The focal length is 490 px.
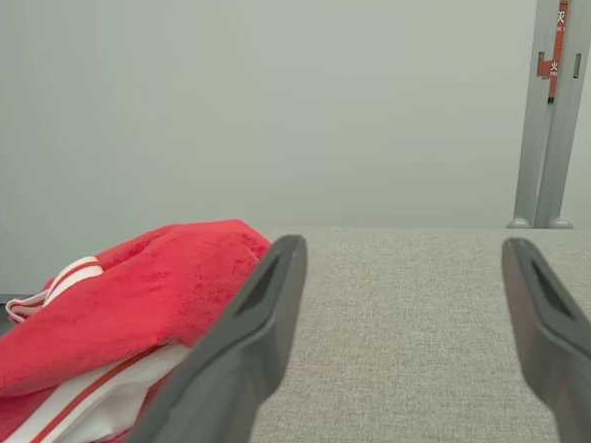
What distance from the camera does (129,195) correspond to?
0.868m

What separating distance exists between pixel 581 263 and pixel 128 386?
13.63 inches

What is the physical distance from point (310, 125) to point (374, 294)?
17.17 inches

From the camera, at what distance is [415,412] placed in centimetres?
26.2

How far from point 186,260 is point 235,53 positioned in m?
0.520

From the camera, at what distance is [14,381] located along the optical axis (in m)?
0.245

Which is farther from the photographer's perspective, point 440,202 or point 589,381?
point 440,202

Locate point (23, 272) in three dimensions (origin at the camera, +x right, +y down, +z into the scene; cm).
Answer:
(-49.0, 9.4, 98.7)

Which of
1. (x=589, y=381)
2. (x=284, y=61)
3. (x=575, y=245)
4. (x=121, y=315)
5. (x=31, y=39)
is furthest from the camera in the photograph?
(x=31, y=39)

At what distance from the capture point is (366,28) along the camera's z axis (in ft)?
2.218

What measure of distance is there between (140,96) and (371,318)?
0.586 meters

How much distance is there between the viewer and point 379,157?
0.752 meters

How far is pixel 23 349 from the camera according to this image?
24.8 centimetres

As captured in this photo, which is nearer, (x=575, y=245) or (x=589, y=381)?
(x=589, y=381)

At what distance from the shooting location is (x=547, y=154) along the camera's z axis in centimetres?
69.7

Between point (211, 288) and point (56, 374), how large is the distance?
0.080 m

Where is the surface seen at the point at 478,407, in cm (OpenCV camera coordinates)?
(10.1, 10.4, 25.7)

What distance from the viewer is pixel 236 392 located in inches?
2.97

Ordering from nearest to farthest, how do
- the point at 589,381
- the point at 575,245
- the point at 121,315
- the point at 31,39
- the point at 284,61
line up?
the point at 589,381, the point at 121,315, the point at 575,245, the point at 284,61, the point at 31,39

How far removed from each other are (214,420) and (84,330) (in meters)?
0.200

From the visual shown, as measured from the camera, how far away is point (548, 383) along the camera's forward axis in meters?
0.074

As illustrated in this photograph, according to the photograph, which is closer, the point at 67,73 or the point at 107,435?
the point at 107,435

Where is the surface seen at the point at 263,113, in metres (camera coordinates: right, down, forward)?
(-0.046, -0.163, 0.760)
